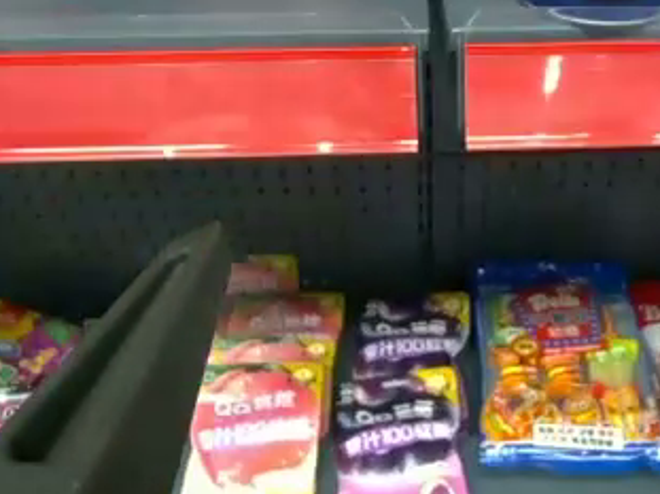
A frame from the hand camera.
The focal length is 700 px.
1. Along the viewing direction, how far away is point (612, 471)?
A. 34.9 cm
B. 53.7 cm
B.
2. What's the z-distance of point (389, 227) from the camera?
A. 69.2 cm
B. 19.1 cm
C. 36.4 cm
A.
3. Range to point (325, 454)?
A. 126.6 cm
B. 58.9 cm
B.
4. What's the depth to point (459, 107)?
A. 17.6 cm
B. 26.4 cm
B.
5. Distance of point (599, 422) from camera < 30 cm?
A. Yes
B. No
B.
6. Checking: how far is point (537, 414) from my camera right now?
A. 55.8 cm
B. 105.9 cm
A.
7. Is point (535, 386) nearer than 100 cm to the camera or not?
A. No
B. Yes
B.
